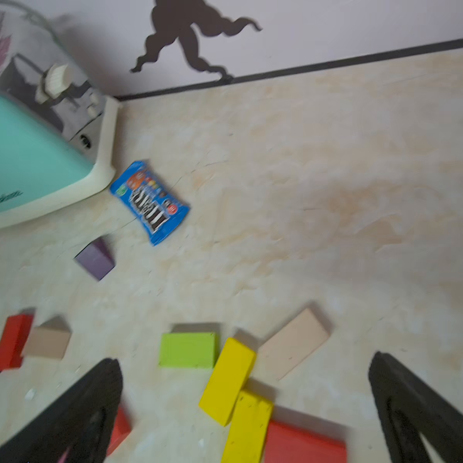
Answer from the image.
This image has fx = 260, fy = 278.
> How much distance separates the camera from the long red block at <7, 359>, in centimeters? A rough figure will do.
32 centimeters
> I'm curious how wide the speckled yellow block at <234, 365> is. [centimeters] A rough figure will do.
3 centimeters
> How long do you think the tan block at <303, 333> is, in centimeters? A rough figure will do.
6 centimeters
